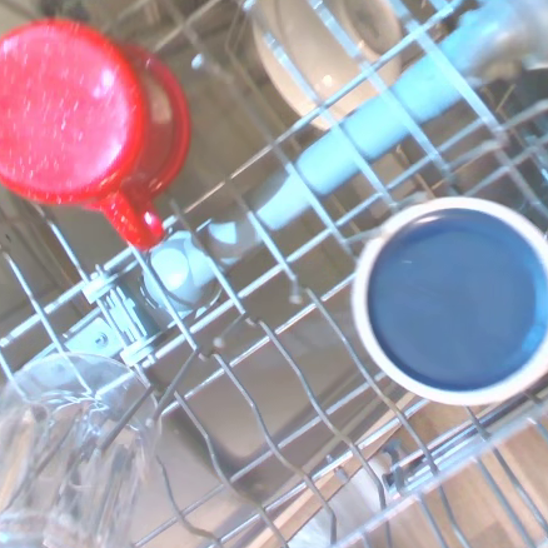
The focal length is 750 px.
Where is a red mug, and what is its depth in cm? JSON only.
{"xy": [79, 116], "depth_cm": 32.5}
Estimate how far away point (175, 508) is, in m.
0.42
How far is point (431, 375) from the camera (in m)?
0.30
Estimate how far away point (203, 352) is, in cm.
40.6
